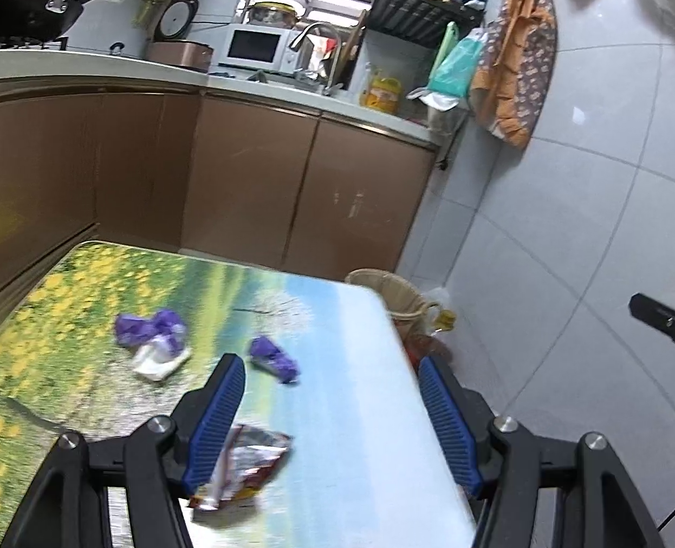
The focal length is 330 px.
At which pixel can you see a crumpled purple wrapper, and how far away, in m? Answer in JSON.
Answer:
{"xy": [151, 331], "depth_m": 0.336}

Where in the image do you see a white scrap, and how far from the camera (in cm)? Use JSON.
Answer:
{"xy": [156, 365], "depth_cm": 32.3}

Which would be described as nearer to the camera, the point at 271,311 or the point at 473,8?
the point at 271,311

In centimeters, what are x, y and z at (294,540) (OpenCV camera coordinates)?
(-3.5, 22.6, 21.4)

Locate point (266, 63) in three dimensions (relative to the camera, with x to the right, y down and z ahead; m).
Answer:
(-0.359, -1.067, 1.419)

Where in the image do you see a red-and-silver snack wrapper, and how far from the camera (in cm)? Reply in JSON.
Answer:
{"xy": [251, 464], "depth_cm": 25.6}

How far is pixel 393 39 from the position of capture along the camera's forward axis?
139.6 cm

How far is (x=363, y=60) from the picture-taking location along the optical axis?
1.454 metres

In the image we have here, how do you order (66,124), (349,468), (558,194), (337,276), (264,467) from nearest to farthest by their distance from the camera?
(264,467) → (349,468) → (66,124) → (558,194) → (337,276)

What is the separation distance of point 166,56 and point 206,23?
0.387 meters

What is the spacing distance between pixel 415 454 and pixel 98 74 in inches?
32.49

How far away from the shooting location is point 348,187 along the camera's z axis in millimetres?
1216

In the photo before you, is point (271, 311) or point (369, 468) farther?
point (271, 311)

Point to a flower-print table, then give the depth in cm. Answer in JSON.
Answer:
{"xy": [365, 448], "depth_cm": 32.5}

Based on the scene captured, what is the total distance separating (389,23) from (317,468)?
169.2cm

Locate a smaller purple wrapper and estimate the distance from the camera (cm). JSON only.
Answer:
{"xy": [276, 359], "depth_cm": 37.9}

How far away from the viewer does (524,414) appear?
0.621 m

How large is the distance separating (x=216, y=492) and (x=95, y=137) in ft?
2.310

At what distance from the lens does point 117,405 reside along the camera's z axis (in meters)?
0.271

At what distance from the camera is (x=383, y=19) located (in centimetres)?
121.0

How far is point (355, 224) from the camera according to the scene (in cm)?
128.5

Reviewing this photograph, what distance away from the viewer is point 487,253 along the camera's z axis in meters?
0.962
